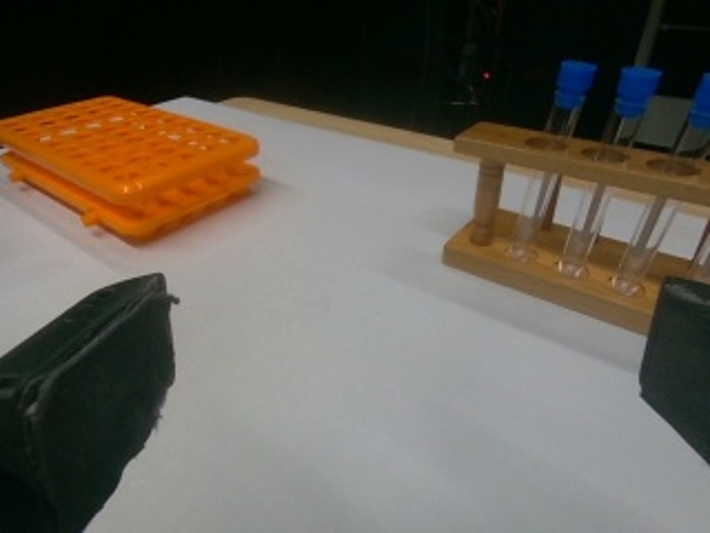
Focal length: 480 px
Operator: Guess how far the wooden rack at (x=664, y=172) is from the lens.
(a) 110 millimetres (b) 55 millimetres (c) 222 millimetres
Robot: c
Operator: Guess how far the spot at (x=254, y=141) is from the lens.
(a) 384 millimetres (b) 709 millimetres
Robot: a
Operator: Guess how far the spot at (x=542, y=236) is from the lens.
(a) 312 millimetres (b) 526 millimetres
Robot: a
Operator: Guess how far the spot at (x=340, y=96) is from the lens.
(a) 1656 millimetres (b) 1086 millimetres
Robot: a
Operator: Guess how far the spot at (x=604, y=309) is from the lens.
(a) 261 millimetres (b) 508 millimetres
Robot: a
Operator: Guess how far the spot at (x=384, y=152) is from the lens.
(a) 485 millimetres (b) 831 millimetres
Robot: a
